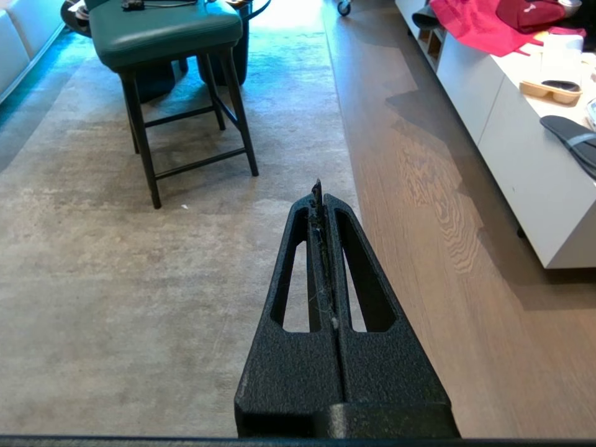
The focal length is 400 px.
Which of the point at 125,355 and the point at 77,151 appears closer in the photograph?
the point at 125,355

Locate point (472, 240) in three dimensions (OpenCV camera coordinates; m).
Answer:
(0.588, 0.059, 1.383)

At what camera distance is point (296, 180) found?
1597mm

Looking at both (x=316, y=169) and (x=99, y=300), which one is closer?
(x=99, y=300)

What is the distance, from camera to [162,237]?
140.2 cm

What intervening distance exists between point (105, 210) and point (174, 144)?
44.5cm

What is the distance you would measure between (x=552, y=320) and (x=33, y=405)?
1.444 metres

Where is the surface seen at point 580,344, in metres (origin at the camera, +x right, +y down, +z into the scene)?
(0.775, 0.332, 1.118)

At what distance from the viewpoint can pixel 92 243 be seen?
4.554ft

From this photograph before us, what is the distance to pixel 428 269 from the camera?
4.255 feet

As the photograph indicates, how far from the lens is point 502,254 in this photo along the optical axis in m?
1.339

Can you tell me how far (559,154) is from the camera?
107.4 centimetres

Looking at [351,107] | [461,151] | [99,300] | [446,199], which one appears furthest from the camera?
[351,107]

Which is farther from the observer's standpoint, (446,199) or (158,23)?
(446,199)

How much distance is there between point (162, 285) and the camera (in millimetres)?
1263

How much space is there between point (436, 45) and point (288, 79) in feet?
2.532

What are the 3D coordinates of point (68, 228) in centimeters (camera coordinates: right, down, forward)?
(-83.3, 1.7, 143.6)

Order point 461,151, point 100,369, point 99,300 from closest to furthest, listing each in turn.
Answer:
point 100,369, point 99,300, point 461,151

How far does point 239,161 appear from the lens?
168.7 cm

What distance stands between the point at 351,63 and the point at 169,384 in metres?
1.925

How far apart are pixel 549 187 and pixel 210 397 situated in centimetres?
107.3

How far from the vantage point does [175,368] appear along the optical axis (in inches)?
42.62

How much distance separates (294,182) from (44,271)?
0.932 m
